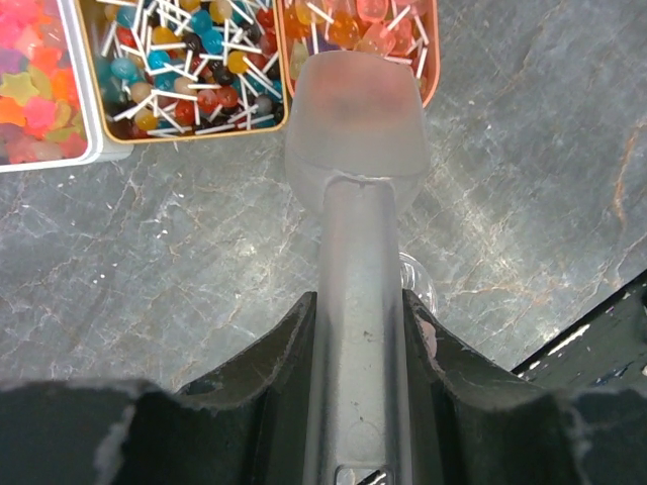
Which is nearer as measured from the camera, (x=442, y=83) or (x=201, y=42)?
(x=201, y=42)

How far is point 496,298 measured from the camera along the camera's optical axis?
36.9 cm

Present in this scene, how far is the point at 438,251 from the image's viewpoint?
358 mm

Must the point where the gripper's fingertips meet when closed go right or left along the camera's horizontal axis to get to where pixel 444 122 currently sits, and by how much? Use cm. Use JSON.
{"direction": "right", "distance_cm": 8.2}

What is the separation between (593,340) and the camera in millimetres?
379

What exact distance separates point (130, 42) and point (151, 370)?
0.251 m

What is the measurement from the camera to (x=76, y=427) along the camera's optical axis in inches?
1.35

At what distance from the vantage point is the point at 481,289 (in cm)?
36.7

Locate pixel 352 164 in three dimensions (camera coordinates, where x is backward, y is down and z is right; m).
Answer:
(-0.160, -0.029, 0.011)

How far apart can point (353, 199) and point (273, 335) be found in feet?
0.207

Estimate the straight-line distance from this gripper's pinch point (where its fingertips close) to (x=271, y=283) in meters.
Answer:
0.220

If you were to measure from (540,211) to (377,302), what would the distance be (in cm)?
28.4

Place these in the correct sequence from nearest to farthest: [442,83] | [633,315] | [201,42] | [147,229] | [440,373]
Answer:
[440,373] < [201,42] < [442,83] < [147,229] < [633,315]

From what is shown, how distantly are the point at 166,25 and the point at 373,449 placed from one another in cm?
29.2

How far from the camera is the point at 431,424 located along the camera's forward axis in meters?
0.063

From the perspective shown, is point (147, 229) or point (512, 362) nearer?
point (147, 229)

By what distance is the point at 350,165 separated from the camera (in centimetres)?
16.0

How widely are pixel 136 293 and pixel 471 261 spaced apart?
27.3 cm

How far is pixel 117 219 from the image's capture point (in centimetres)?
34.7

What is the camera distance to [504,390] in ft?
0.218

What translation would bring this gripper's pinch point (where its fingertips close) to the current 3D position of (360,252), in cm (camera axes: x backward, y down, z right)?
(1.3, -1.6, -0.1)

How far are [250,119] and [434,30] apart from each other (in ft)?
0.445

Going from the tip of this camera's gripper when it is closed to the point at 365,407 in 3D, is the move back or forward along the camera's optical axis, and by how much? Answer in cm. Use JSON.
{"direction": "back", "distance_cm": 3.6}

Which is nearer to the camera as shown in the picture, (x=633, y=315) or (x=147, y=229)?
(x=147, y=229)

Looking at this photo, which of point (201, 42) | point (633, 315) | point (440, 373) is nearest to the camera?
point (440, 373)

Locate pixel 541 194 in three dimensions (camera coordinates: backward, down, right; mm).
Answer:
(-349, -40, 182)

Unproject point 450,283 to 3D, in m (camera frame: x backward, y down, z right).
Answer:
(-0.365, 0.035, 0.109)
